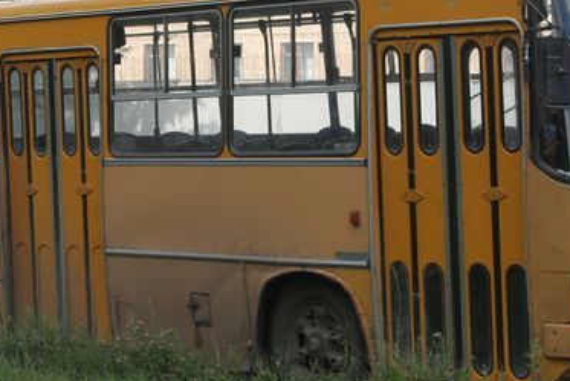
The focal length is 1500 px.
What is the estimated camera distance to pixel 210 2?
11.1m

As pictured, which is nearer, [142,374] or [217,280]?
[142,374]

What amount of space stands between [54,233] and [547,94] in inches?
197

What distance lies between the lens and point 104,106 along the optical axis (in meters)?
11.8

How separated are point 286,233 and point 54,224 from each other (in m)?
2.65

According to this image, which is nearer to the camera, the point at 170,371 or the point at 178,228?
the point at 170,371

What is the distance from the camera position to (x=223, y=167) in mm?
10787

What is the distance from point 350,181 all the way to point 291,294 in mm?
1083

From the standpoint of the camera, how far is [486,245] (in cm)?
912

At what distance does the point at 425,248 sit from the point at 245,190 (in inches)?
66.6

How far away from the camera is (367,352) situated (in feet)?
32.2

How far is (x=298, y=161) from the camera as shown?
10.3 metres

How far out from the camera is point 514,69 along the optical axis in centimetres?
905

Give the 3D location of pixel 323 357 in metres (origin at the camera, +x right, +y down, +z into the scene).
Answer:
(0.26, 1.12, 10.24)

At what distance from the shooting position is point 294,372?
962 cm

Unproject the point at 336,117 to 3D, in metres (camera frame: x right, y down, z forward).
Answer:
(0.35, -0.49, 9.98)

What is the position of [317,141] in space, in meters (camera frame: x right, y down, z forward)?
(0.22, -0.33, 10.14)

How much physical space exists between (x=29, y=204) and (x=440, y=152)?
4.34 metres

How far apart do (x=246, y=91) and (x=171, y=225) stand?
1.25 metres

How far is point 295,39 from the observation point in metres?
10.5
